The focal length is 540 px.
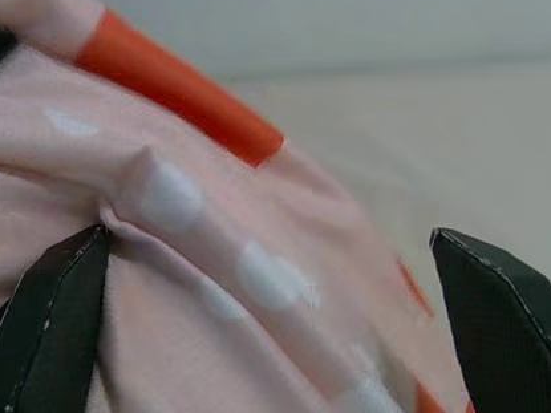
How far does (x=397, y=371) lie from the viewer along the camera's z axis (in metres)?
0.131

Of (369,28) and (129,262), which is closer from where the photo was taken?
(129,262)

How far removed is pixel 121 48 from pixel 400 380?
100mm

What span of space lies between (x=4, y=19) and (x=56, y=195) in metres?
0.042

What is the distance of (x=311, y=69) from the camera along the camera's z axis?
881 millimetres

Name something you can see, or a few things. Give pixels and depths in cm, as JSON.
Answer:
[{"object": "pillow cloth", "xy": [229, 299], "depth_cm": 10.3}]

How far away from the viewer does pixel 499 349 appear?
90mm

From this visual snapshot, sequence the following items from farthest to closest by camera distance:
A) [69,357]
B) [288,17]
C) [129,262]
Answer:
[288,17], [129,262], [69,357]

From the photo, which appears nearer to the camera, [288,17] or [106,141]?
[106,141]

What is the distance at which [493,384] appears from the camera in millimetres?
93

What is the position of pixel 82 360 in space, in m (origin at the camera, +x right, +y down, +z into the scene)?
(-0.033, 0.026, 0.091)

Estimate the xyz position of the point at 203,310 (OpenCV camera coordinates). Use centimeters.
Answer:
(-1.4, 2.0, 10.3)

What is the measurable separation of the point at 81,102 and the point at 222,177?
0.110 ft

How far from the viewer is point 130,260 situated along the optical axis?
105 millimetres

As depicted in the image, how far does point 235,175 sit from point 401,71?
0.815m

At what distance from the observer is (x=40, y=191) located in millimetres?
98

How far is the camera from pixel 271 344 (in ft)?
0.337

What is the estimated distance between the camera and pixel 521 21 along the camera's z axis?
0.860m
